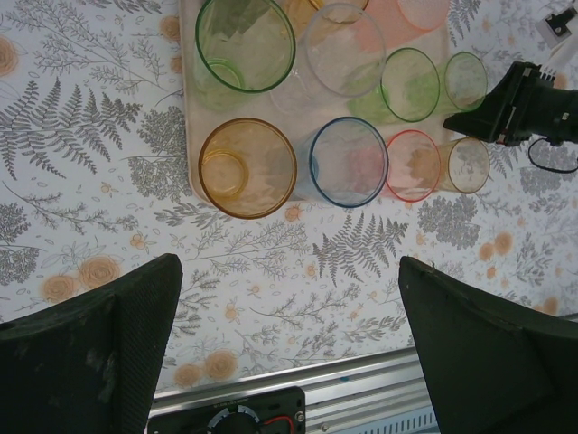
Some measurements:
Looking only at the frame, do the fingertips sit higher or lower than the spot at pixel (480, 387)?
higher

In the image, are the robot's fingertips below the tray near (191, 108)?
yes

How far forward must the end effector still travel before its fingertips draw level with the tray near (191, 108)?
around 27.2 cm

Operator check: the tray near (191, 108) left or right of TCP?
left

